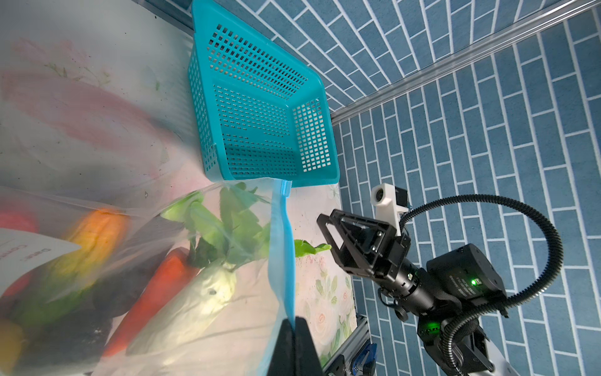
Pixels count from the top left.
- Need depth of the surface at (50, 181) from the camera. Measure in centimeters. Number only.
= 23.2
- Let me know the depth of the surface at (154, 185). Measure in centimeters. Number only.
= 31.0
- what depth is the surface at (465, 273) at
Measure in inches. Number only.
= 9.5
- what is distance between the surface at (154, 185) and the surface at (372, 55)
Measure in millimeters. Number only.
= 589
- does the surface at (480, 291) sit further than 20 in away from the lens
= Nope.
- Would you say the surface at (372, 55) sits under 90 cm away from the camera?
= Yep.
